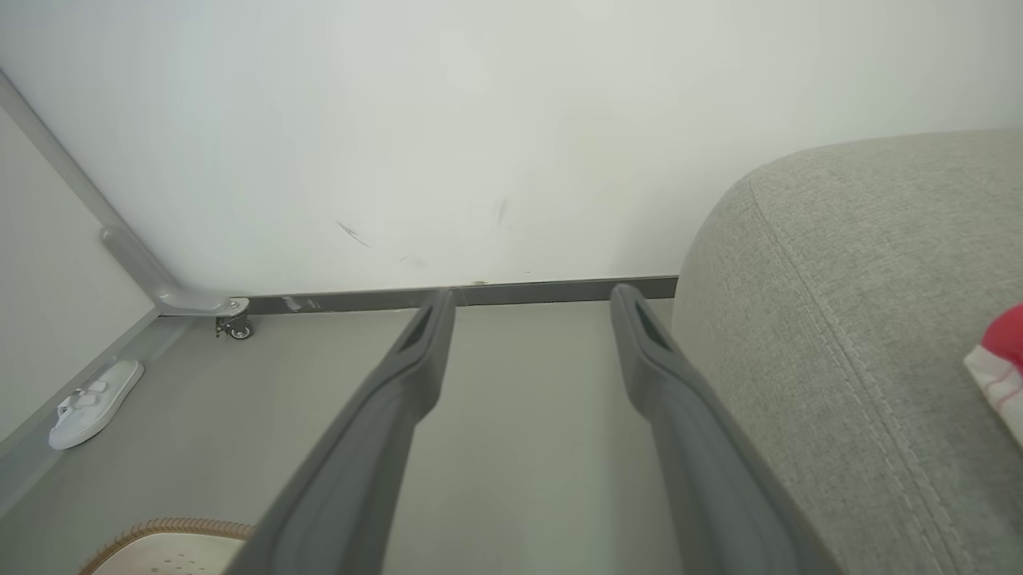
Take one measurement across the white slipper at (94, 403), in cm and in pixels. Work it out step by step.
True span ≈ 7.2 cm
Opposite edges: (82, 388), (109, 421)
Span in pixels = sqrt((109 - 82)^2 + (421 - 388)^2) = 43 px
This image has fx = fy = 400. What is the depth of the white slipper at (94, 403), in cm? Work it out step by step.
Depth = focal length * true span / span in pixels = 400 * 7.2 / 43 = 67.0 cm
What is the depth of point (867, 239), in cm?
18.5
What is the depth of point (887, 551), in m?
0.121
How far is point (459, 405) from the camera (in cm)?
56.0
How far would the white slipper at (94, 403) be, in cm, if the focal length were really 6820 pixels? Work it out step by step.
Depth = focal length * true span / span in pixels = 6820 * 7.2 / 43 = 1142.0 cm
